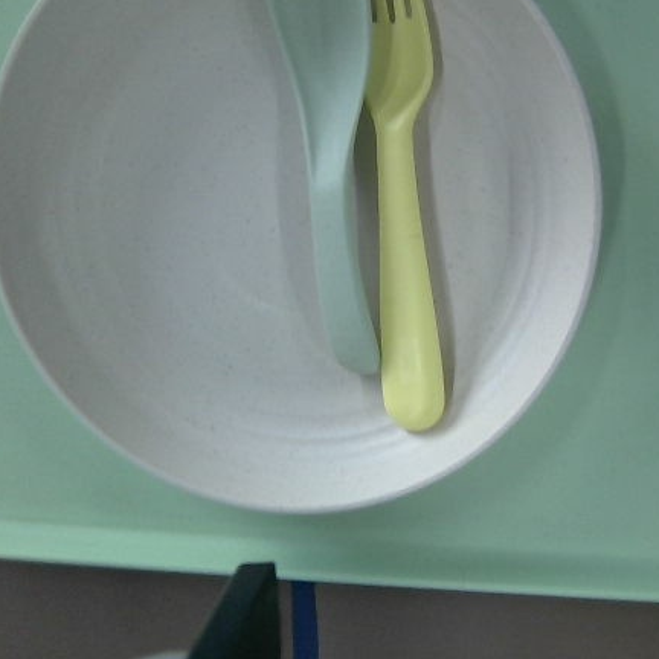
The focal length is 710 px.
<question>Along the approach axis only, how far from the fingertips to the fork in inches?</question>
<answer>3.4</answer>
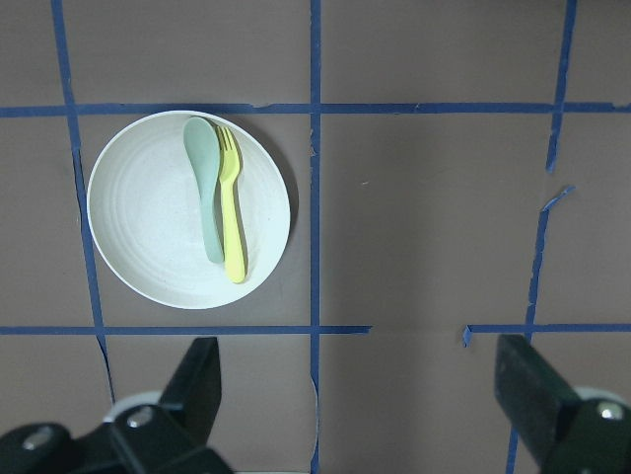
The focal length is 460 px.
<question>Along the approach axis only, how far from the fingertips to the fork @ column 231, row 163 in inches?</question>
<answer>11.9</answer>
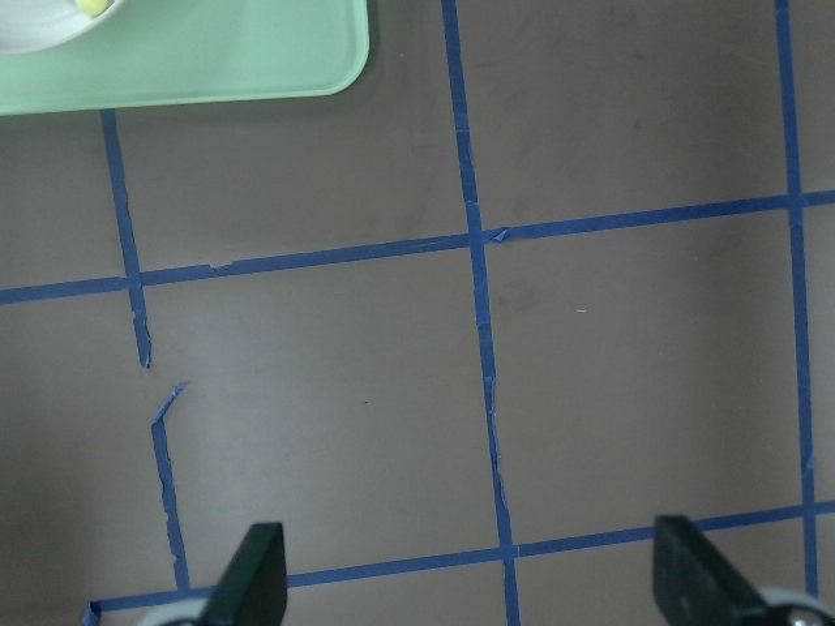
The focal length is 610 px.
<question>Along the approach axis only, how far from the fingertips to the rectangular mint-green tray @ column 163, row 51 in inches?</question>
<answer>10.7</answer>
